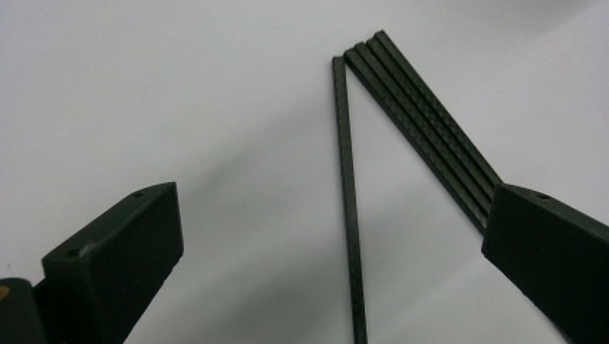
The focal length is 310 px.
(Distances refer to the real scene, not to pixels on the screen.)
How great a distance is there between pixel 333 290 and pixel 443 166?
0.076 metres

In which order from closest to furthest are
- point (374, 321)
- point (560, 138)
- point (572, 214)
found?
point (572, 214) < point (374, 321) < point (560, 138)

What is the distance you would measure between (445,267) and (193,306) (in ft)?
0.370

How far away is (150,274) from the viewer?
7.2cm

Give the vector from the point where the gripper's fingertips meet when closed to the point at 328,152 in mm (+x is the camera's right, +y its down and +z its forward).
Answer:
(2, -17, 37)

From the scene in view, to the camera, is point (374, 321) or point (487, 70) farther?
point (487, 70)

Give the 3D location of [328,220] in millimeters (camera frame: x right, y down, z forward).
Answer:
(11, 22, 143)

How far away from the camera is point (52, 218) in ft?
0.463

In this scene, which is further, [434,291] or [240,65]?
[240,65]

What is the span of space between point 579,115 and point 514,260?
0.414ft

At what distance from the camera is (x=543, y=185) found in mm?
148

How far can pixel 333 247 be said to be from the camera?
0.461 ft

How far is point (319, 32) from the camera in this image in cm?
16.5

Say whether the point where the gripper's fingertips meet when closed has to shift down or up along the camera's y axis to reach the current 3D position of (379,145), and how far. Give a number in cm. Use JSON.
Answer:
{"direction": "up", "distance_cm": 2.0}

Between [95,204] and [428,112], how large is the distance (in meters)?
0.163

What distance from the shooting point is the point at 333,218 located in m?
0.143

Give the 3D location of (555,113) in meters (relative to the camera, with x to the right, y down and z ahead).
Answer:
(0.127, -0.030, 0.157)

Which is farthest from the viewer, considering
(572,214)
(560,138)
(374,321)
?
(560,138)

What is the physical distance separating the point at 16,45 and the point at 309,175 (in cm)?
16.7

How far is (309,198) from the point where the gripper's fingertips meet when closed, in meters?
0.033

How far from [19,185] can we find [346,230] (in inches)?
6.05

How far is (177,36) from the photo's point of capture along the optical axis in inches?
6.46

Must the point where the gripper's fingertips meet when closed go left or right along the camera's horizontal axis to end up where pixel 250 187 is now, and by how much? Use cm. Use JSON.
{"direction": "left", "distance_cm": 3.5}

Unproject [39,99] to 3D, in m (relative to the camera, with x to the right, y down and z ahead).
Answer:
(-0.132, -0.036, 0.154)

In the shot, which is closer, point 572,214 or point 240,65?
point 572,214

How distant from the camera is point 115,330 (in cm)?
6.1

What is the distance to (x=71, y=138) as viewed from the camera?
5.91 inches
